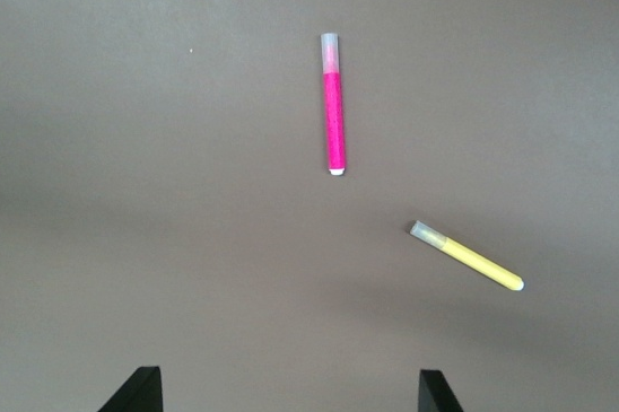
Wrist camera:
[INFO] fingertips to the yellow pen at (420, 230): 31 centimetres
[INFO] the magenta pen at (330, 50) side-to-side offset from the fingertips: right 2 centimetres
[INFO] gripper advance needed to reach the magenta pen at (330, 50): 27 centimetres
[INFO] fingers-to-magenta pen at (330, 50) vertical offset, gripper frame: up 19 centimetres
